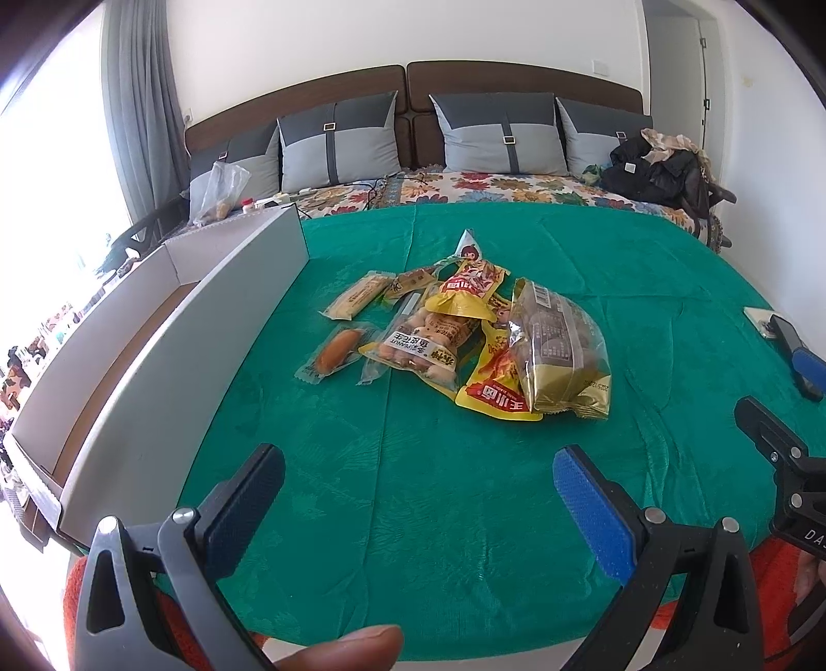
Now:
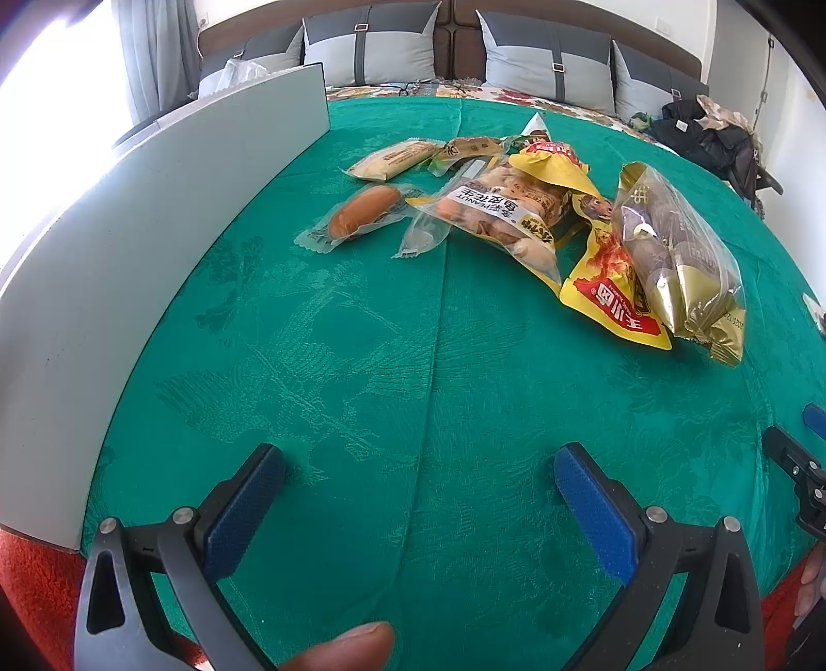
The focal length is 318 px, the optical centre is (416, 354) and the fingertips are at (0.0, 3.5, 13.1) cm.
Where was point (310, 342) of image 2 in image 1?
[310, 442]
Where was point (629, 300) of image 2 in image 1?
[513, 389]
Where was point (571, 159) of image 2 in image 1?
[477, 286]
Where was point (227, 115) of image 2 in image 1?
[231, 275]
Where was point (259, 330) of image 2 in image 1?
[278, 436]
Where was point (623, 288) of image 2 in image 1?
[506, 383]
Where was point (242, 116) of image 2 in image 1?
[242, 275]
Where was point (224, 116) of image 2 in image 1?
[229, 276]
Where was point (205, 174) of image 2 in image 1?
[225, 325]
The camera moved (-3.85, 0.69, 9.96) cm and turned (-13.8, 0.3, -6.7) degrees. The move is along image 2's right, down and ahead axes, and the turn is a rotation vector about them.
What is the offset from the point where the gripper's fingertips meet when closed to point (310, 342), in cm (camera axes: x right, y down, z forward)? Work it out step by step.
Match in image 1: (310, 442)
Lens distortion: small
With the camera's turn undone = (310, 442) rotated by (13.8, -0.3, 6.7) degrees = (307, 351)
Disparity in y = 351 - 342 = 9 px, too small to triangulate
Depth by eye ≈ 13.6 cm
Right of the camera ≈ -4.7 cm
Down from the camera ≈ -0.5 cm
From the fingertips = (right, down, depth) - fingertips = (-4.7, -0.5, 13.6) - (0.0, 3.5, 13.1) = (-4.7, -4.0, 0.5) cm
Between the fingers? no
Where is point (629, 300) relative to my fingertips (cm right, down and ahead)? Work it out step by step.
Match in image 1: (513, 389)
Lens distortion: too large to triangulate
Depth by eye ≈ 13.8 cm
Right of the camera ≈ 11.1 cm
Down from the camera ≈ -2.8 cm
From the fingertips = (right, down, depth) - fingertips = (11.1, -2.8, 13.8) - (0.0, 3.5, 13.1) = (11.1, -6.3, 0.7) cm
Between the fingers? no
